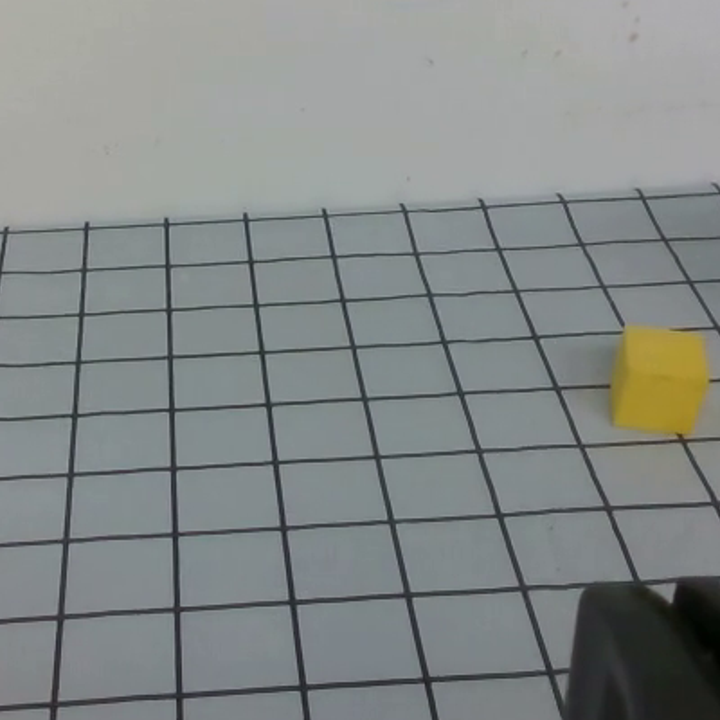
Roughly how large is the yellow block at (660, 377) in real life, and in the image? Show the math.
Real size ≈ 5.5 cm
Edges: (652, 431), (668, 330)
Size in the image = √((668 − 652)² + (431 − 330)²) = 102 px
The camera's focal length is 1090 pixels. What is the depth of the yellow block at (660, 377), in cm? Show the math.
Depth = focal length × real size / size in the image = 1090 × 5.5 / 102 = 58.8 cm
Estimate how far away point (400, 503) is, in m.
0.560
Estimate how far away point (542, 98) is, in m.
0.730
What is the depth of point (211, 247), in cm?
74.6
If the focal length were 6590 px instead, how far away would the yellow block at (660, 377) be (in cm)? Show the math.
Depth = focal length × real size / size in the image = 6590 × 5.5 / 102 = 355.3 cm
